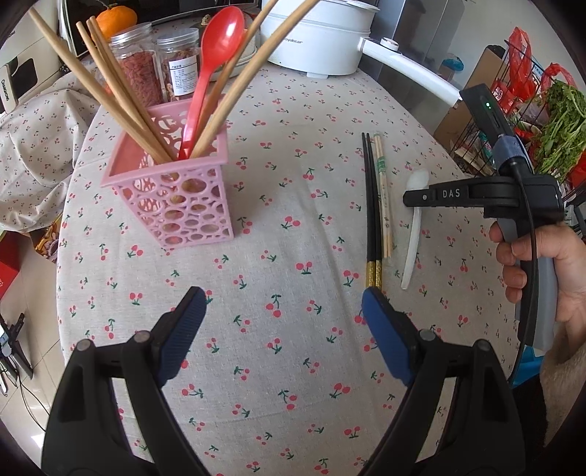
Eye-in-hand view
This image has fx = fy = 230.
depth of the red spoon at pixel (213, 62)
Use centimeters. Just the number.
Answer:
11.0
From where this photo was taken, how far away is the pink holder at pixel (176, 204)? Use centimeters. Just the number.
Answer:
13.4
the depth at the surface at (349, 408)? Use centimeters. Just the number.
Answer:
13.3
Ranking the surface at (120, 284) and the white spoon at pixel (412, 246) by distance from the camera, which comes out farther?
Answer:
white spoon at pixel (412, 246)
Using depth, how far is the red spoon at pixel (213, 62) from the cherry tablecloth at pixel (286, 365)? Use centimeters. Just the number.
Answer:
21.9
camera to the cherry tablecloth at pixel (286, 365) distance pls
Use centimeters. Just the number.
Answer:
14.9
